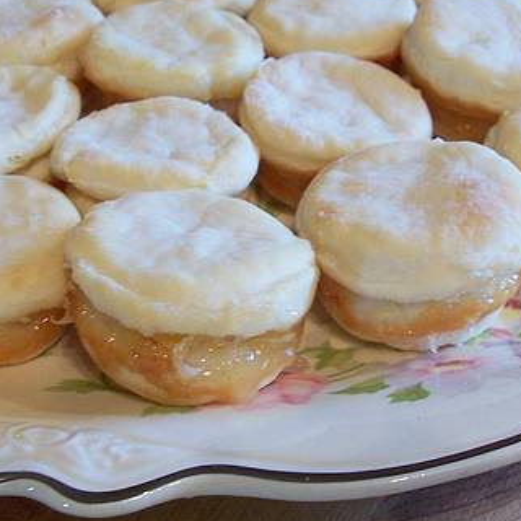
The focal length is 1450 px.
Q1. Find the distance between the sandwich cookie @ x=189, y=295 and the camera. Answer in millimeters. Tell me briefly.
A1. The distance from the camera to the sandwich cookie @ x=189, y=295 is 286 millimeters.

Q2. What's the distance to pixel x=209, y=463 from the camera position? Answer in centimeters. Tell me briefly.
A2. The range from the camera to pixel x=209, y=463 is 27.5 centimeters.

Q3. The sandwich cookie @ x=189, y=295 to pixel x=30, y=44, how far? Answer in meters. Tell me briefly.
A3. A string stretched from the sandwich cookie @ x=189, y=295 to pixel x=30, y=44 would measure 0.113 meters.

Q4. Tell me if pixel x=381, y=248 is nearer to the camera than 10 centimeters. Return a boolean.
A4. false

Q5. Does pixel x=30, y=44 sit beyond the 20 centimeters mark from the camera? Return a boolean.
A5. true

